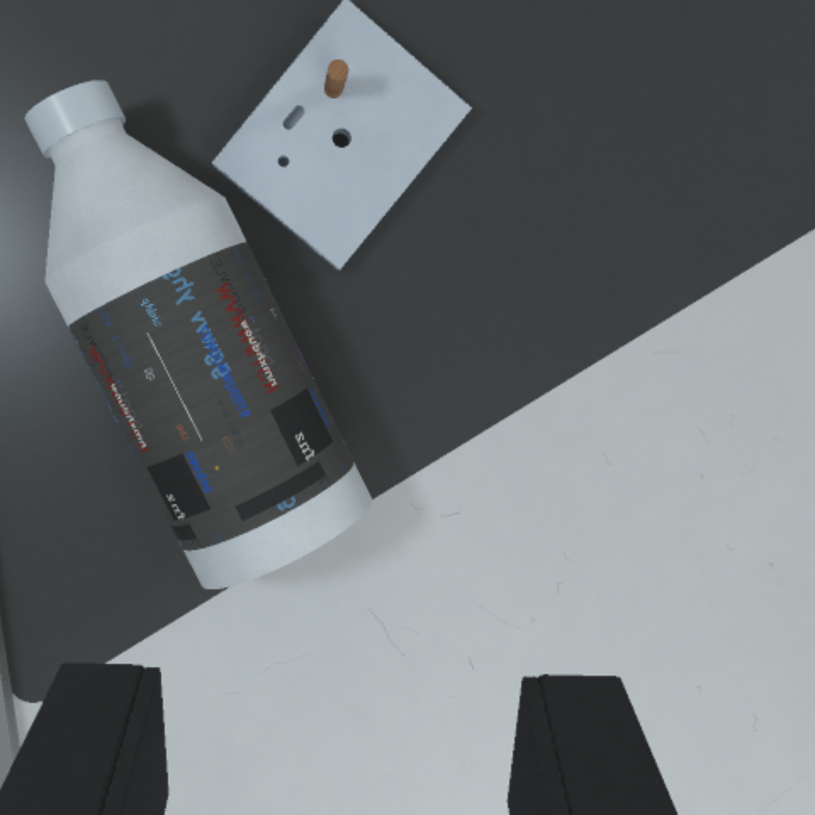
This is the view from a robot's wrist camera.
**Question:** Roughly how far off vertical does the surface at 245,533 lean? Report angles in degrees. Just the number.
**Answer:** 76

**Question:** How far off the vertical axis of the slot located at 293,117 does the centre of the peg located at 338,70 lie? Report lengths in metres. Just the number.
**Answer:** 0.018

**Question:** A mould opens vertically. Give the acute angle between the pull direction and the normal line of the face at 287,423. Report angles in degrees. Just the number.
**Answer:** 37

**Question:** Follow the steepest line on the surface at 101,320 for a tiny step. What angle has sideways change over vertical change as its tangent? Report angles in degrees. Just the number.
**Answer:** 56

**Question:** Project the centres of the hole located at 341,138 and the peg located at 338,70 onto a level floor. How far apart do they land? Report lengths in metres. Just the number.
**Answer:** 0.018

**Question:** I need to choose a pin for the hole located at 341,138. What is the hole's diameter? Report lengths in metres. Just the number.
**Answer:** 0.007

